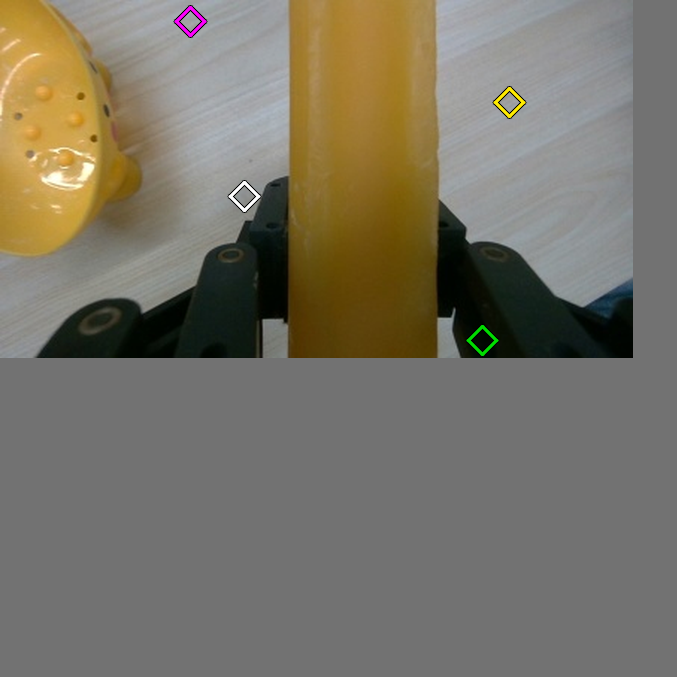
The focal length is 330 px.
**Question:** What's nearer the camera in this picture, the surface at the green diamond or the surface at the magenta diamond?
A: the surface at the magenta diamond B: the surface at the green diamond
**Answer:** B: the surface at the green diamond

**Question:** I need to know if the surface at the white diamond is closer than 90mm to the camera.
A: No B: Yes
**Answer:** A: No

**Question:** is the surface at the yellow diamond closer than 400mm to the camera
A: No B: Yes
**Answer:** B: Yes

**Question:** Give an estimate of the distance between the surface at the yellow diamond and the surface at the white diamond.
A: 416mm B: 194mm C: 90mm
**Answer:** B: 194mm

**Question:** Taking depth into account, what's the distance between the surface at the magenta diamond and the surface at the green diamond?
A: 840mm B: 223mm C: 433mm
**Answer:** B: 223mm

